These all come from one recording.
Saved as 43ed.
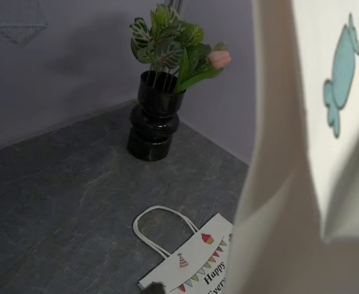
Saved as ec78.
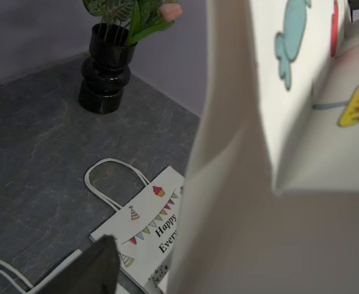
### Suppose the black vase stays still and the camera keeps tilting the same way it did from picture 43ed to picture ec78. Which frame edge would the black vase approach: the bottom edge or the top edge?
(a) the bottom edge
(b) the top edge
(b) the top edge

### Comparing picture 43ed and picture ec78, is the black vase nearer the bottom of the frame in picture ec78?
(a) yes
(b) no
(b) no

